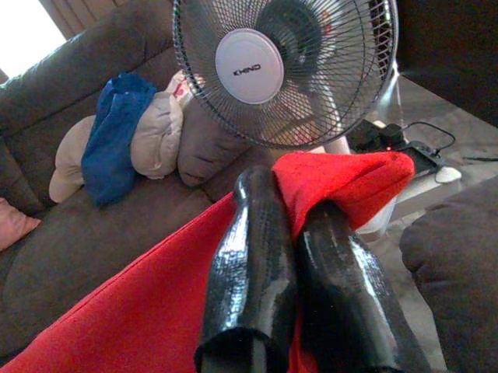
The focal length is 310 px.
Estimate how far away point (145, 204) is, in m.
0.947
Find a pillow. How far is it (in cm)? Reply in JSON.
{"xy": [16, 224], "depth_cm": 114.0}
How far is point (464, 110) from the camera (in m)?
1.255
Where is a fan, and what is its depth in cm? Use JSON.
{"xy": [253, 70], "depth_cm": 42.9}
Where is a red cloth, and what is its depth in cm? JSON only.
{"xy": [138, 324], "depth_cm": 9.5}
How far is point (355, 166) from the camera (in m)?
0.069
